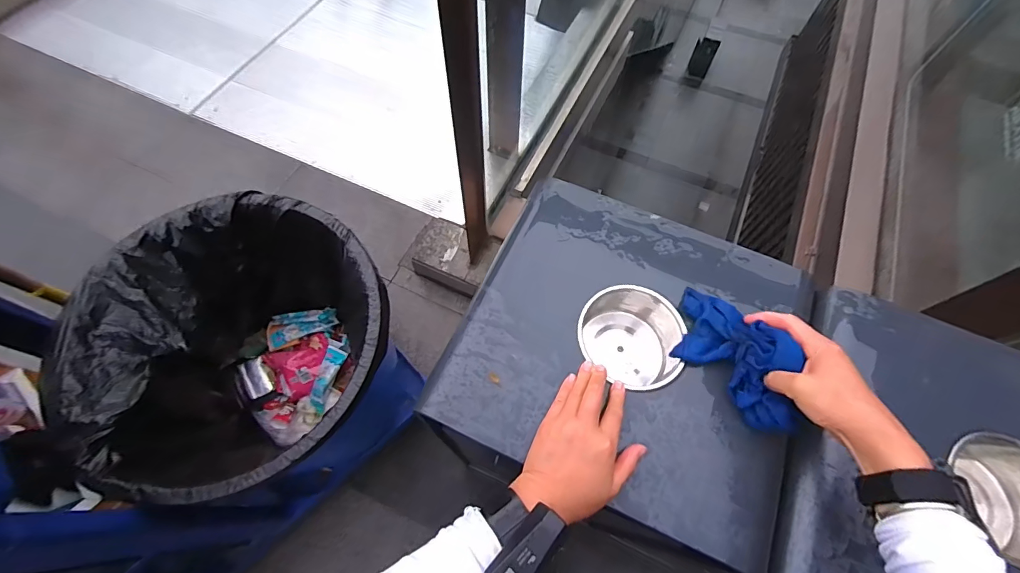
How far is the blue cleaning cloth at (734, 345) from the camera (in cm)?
45.4
